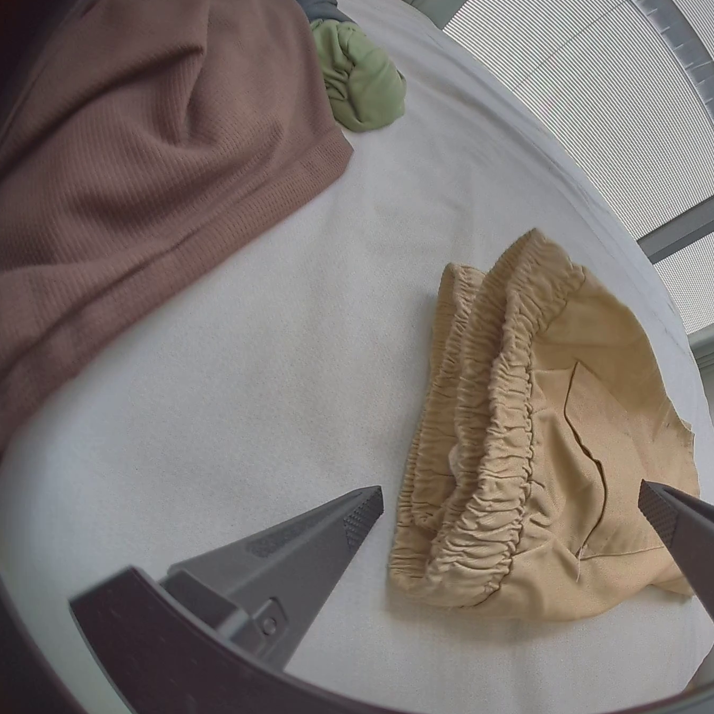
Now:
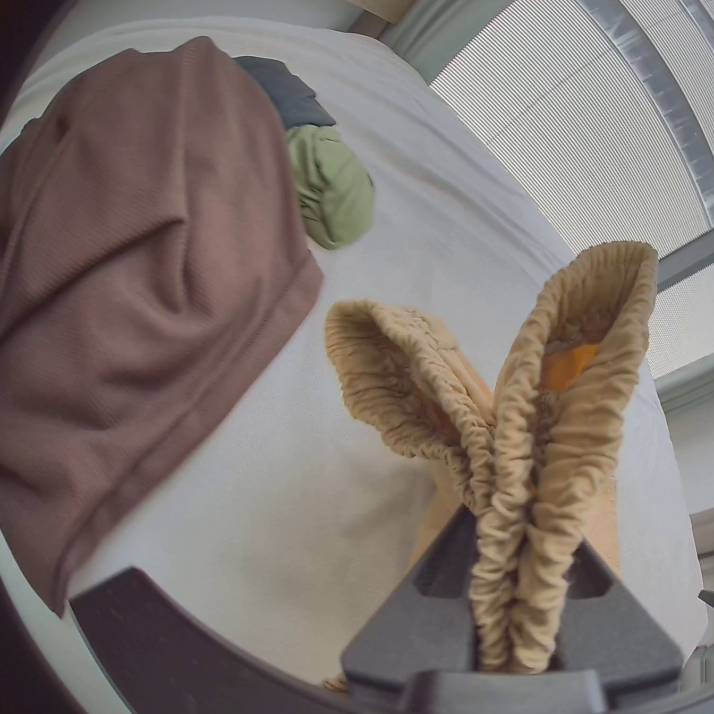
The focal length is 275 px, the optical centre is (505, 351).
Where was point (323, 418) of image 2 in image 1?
[346, 292]
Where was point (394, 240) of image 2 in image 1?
[427, 137]
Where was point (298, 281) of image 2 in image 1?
[322, 146]
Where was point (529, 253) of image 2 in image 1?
[563, 183]
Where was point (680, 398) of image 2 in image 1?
[711, 357]
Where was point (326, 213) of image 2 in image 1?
[354, 92]
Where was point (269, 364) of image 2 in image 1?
[279, 223]
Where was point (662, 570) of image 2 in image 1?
hidden
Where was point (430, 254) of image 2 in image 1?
[466, 156]
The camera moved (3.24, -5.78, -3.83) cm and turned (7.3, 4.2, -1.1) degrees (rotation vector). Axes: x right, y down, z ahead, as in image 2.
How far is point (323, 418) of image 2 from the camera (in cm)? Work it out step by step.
Match in image 1: (346, 292)
Lens distortion: too large to triangulate
Estimated depth: about 15.3 cm
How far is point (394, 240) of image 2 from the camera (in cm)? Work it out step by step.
Match in image 1: (427, 137)
Lens distortion: too large to triangulate
Estimated depth: about 27.4 cm
